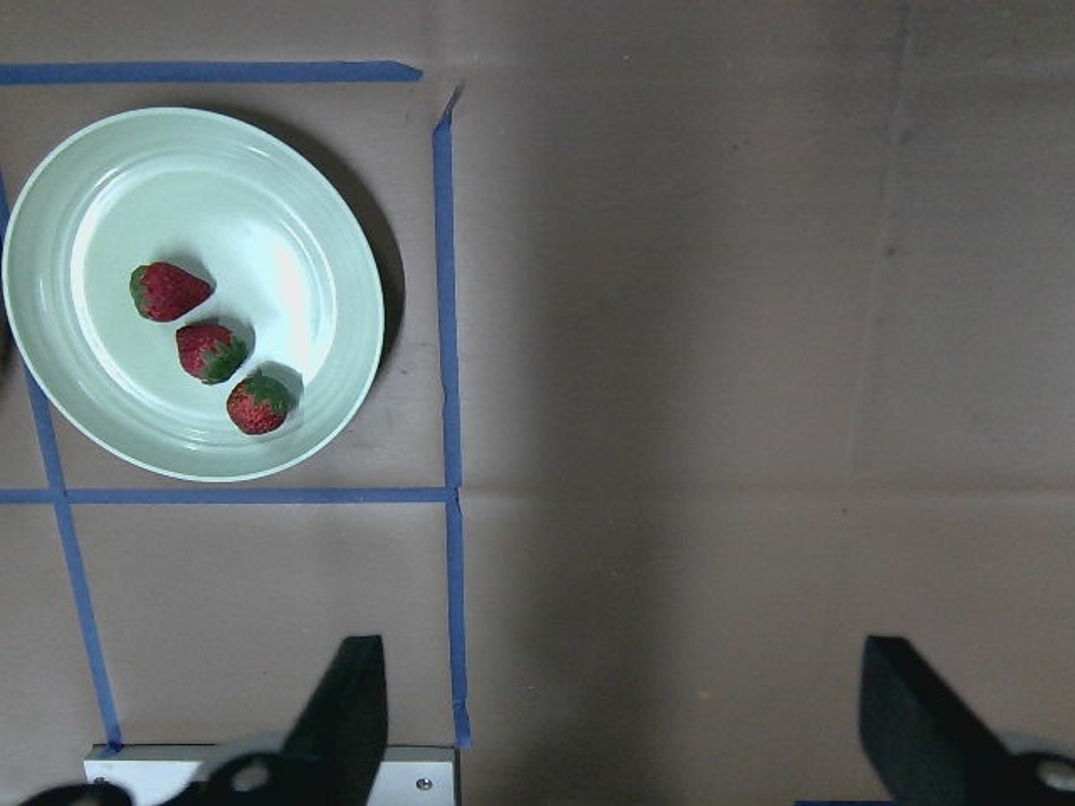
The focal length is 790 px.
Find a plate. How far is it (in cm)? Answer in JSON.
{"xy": [220, 187], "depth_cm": 40.6}
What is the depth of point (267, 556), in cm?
48.6
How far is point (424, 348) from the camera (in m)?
0.443
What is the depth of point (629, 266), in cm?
42.9
